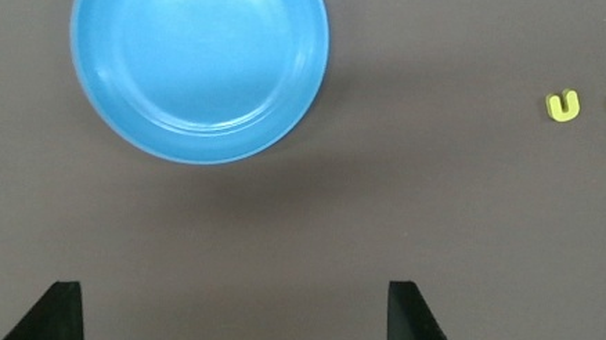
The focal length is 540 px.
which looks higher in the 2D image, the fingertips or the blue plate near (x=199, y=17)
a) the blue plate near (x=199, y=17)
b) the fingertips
a
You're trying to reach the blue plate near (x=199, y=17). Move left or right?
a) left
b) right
a
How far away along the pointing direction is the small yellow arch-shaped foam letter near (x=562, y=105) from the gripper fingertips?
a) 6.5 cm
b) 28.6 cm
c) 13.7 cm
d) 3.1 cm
b
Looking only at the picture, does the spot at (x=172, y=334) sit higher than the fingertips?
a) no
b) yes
a
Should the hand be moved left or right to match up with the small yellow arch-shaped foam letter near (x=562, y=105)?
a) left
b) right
b
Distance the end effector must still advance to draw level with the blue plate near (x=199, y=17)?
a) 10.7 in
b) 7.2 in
a
